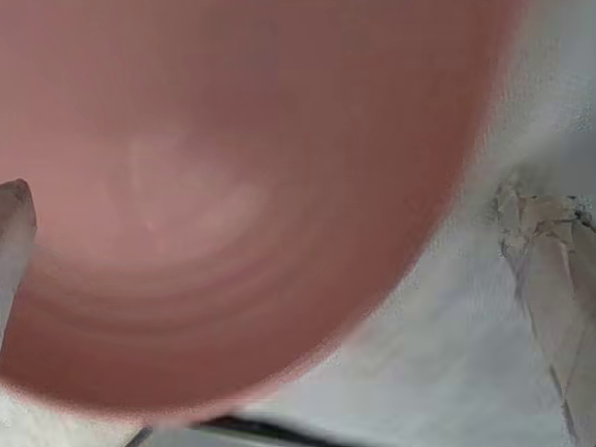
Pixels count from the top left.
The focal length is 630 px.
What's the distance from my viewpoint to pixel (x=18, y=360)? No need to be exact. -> Around 16 cm.
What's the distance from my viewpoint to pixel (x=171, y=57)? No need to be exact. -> Around 14 cm.
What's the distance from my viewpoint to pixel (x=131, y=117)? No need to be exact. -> Around 15 cm.
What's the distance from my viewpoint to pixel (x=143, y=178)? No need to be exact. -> Around 15 cm.
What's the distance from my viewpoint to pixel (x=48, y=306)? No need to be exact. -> Around 17 cm.
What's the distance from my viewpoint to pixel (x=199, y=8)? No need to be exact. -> Around 13 cm.
